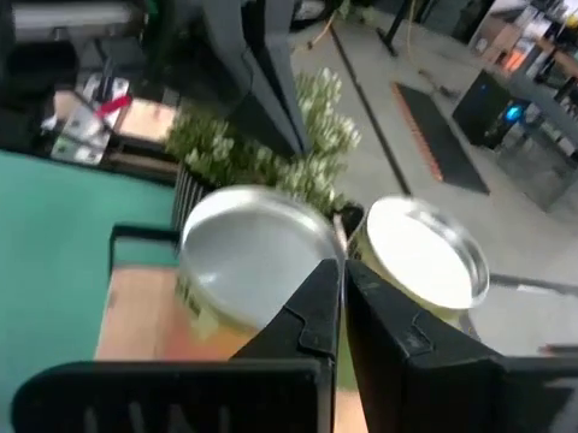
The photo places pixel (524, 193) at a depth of 2.8 meters.
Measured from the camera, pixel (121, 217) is 0.5 meters away.
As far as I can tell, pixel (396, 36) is 4.2 meters from the camera.
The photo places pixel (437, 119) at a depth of 3.2 meters.
